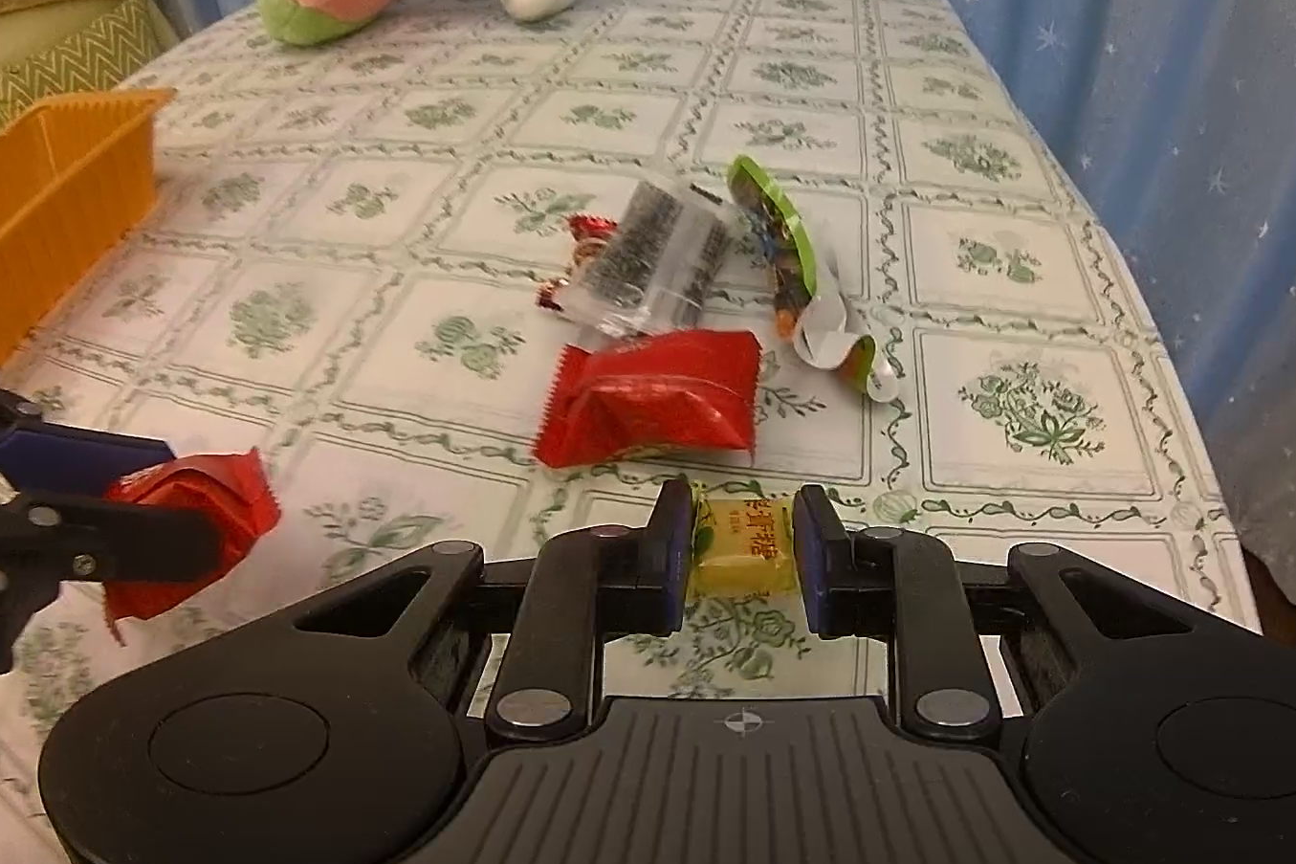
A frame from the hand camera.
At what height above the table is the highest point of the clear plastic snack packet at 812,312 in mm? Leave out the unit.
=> 31
